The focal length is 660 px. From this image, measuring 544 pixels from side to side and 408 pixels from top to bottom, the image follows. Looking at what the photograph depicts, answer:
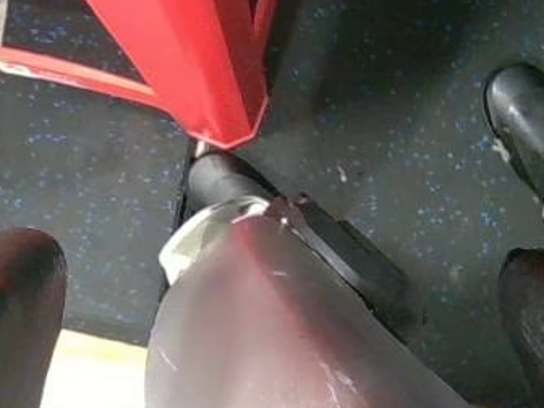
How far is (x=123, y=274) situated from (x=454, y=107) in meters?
0.36

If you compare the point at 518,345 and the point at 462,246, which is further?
the point at 462,246

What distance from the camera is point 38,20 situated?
622 mm

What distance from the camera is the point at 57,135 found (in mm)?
634

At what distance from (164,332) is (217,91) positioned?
0.28 metres

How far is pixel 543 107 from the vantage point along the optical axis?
0.62 meters

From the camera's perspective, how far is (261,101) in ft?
1.98

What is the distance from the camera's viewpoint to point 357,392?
12.1 centimetres

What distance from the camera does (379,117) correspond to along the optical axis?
2.129 feet

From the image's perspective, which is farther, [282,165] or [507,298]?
[282,165]

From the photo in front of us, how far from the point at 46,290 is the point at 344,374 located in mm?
64

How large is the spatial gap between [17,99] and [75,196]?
11.1 cm

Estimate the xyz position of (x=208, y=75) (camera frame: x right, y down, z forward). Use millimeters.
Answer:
(-42, -83, 422)

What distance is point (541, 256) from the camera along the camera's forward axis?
0.316 ft

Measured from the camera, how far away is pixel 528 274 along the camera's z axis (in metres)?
0.09

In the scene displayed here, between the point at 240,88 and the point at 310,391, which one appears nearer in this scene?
the point at 310,391

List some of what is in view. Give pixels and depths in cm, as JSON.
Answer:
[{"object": "speckled mat", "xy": [29, 149], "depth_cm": 63.6}]

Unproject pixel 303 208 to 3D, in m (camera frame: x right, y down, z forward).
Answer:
(0.013, 0.002, 0.272)
